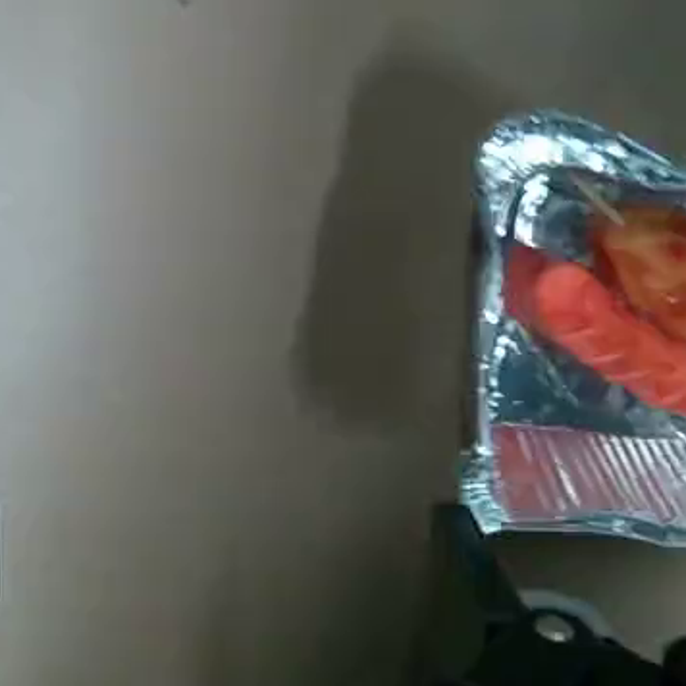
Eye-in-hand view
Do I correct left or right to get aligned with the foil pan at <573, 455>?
right
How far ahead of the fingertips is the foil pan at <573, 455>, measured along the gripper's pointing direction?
Roughly 0.16 metres ahead of the tips.
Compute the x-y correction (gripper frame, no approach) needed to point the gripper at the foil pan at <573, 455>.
It's 0.14 metres to the right and 0.05 metres down in the gripper's frame.
